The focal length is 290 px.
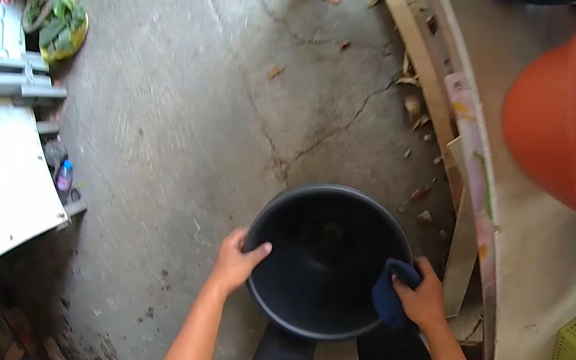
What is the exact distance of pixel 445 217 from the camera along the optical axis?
2.876 feet

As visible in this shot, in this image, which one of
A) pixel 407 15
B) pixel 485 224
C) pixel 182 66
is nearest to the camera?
pixel 485 224

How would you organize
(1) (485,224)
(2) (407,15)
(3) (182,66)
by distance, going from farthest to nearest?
(3) (182,66) → (2) (407,15) → (1) (485,224)

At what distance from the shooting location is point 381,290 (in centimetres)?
48.2

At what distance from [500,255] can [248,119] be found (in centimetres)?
72.7

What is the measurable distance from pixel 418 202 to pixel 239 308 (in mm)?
716

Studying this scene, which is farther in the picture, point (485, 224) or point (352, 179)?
point (352, 179)

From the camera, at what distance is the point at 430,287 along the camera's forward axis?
0.41 meters

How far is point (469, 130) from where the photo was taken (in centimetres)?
40.6

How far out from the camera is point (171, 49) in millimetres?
824

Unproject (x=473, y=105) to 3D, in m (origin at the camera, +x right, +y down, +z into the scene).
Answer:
(0.279, -0.125, 0.378)

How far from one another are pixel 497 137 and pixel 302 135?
0.56m

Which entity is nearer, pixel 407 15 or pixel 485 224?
pixel 485 224

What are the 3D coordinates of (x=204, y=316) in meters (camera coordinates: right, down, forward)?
(-0.137, 0.203, 0.406)

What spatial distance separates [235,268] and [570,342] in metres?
0.84

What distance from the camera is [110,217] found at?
91.2cm

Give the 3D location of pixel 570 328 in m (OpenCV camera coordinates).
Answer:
(0.729, 0.382, 0.420)

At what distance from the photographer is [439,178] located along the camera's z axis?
0.86 m

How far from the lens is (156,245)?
928mm

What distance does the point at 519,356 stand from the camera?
0.46m

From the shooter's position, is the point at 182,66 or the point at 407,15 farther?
the point at 182,66

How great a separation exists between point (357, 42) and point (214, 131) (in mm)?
495

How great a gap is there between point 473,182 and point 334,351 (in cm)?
84.3
